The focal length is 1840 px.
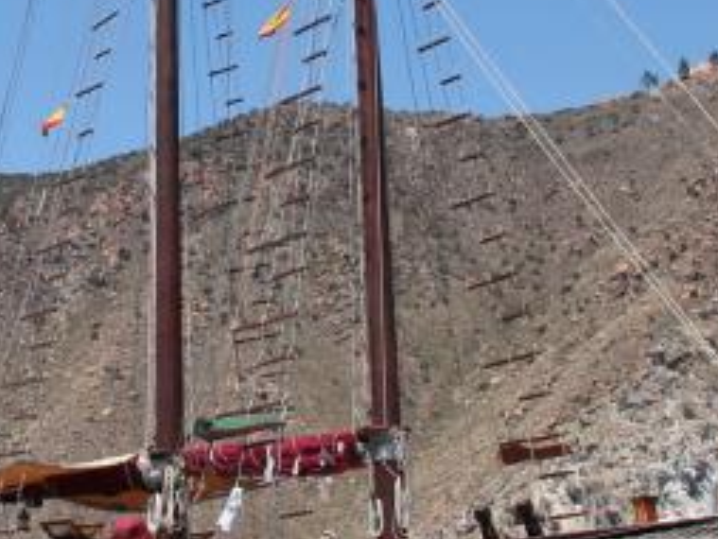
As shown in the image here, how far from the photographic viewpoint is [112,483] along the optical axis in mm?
45004

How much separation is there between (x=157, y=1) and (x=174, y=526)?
14.4 meters

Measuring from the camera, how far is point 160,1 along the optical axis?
160 ft

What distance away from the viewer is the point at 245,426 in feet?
139

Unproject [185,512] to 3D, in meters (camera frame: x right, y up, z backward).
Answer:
(-4.13, -5.78, -43.67)

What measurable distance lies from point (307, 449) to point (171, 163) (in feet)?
30.3

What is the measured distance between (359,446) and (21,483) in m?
9.12

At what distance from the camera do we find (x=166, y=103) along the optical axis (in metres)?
47.7

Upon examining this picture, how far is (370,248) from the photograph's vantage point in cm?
4061

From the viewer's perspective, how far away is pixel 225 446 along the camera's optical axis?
44.1 m

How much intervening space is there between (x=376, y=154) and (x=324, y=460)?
7039mm

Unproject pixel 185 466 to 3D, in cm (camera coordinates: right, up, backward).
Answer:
(-415, -473, -4395)

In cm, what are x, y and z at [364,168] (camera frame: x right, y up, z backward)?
(12, 223, -4102)

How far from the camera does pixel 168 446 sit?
4406 centimetres

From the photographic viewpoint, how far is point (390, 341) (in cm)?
4048

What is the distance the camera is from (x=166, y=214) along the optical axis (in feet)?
153
